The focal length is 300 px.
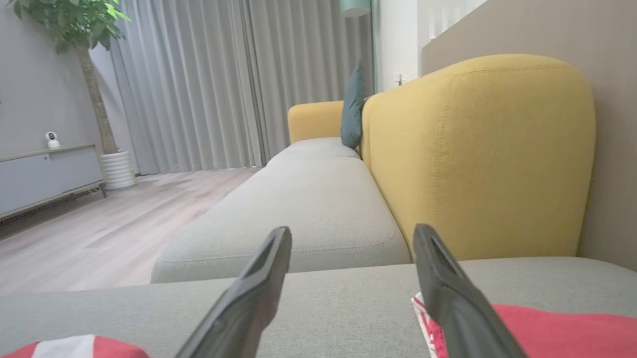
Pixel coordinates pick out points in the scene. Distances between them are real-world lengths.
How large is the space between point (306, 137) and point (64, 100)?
227.1cm

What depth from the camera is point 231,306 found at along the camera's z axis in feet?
0.251

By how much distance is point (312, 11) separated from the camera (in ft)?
11.656

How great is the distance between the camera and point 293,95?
12.290 feet

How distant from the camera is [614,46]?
47.4 cm

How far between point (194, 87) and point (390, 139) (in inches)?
135.02

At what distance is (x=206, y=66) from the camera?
371.8 centimetres

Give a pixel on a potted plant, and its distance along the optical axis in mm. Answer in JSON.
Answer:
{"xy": [77, 14], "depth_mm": 2952}

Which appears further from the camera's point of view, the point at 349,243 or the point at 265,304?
the point at 349,243

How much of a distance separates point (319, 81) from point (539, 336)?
370.5cm

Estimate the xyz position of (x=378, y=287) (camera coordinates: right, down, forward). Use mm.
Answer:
(78, 143, 381)

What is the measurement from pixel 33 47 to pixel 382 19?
301.9cm

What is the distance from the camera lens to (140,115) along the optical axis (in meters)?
3.877

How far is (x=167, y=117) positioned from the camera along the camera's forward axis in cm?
386.8

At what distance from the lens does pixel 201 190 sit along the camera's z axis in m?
2.799

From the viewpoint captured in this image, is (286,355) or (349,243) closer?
(286,355)

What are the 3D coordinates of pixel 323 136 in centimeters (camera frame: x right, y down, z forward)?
(5.4, -39.8, 293.7)

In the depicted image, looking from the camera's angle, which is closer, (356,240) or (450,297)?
(450,297)
